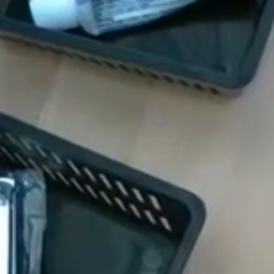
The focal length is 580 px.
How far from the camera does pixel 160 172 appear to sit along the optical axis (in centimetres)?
25.3

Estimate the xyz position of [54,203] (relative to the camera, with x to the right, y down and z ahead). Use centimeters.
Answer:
(-3.5, 2.9, 25.9)

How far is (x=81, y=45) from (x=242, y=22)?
0.08m

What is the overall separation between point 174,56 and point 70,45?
58 millimetres

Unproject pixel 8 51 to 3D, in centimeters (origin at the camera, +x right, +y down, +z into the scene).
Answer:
(-5.9, -4.0, 29.3)

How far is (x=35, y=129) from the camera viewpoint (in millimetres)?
219

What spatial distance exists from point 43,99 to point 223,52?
0.279 ft

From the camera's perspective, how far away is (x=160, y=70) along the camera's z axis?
0.695 feet

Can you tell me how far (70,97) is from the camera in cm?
27.6

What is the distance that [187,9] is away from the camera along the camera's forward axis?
0.27m

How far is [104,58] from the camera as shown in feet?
0.73

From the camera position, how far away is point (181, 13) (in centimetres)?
27.1

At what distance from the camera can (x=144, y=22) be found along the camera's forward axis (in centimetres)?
27.0

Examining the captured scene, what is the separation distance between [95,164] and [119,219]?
48mm

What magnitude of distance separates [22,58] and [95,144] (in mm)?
58

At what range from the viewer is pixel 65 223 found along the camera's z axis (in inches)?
10.03

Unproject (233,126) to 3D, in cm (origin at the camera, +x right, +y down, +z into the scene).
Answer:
(4.2, -0.5, 25.0)
